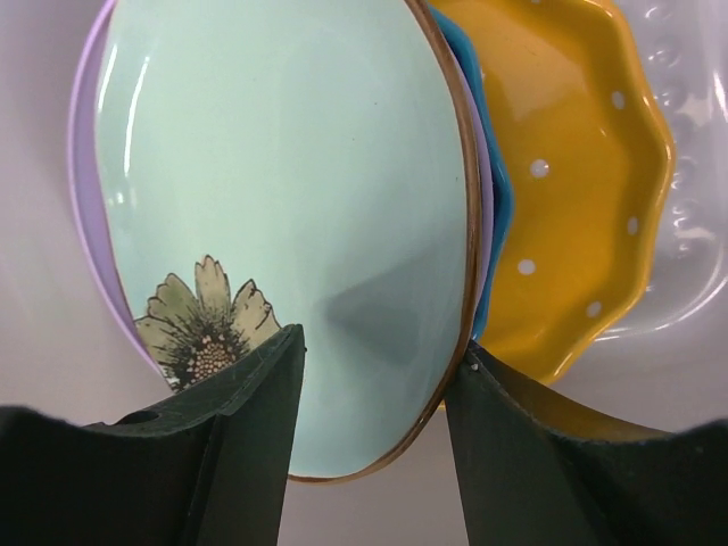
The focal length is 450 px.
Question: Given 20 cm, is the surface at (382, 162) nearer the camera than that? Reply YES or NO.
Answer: YES.

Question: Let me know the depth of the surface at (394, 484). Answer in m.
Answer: 0.294 m.

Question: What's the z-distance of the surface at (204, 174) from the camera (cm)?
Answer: 17.3 cm.

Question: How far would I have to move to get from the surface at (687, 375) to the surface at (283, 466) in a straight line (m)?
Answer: 0.211 m.

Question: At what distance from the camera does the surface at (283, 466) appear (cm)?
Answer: 11.9 cm.

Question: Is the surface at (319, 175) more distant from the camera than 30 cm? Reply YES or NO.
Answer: NO.

